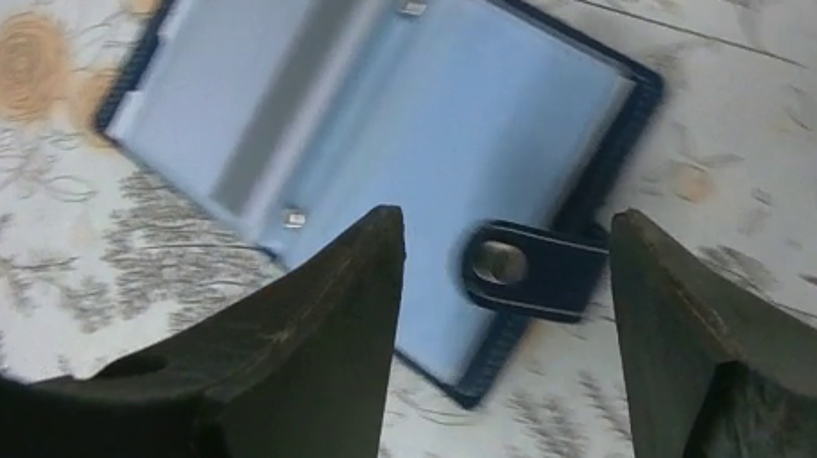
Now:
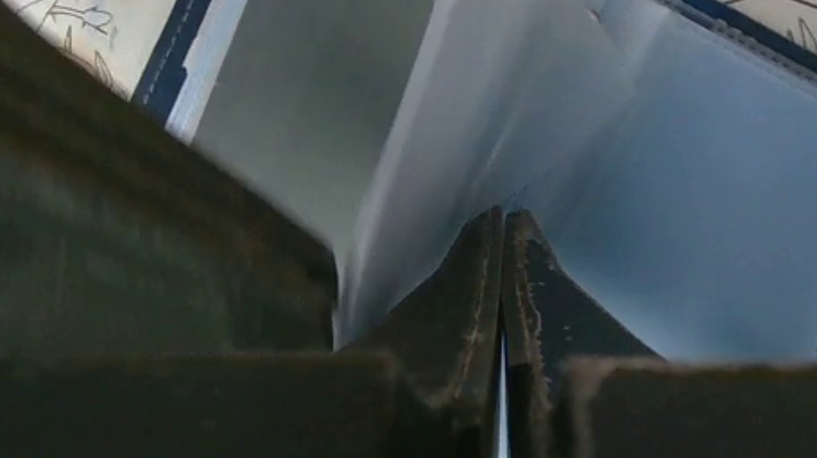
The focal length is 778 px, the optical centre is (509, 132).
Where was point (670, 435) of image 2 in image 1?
on the gripper
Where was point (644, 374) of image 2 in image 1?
on the gripper
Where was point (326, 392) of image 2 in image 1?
on the gripper
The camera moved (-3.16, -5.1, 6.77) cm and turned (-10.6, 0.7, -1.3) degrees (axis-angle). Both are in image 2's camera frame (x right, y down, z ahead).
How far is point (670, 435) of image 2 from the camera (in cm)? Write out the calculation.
Match in image 1: it moves with the camera, so can't triangulate
Estimated depth: about 3.1 cm
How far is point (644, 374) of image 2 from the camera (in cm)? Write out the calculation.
Match in image 1: it moves with the camera, so can't triangulate
Estimated depth: about 3.3 cm
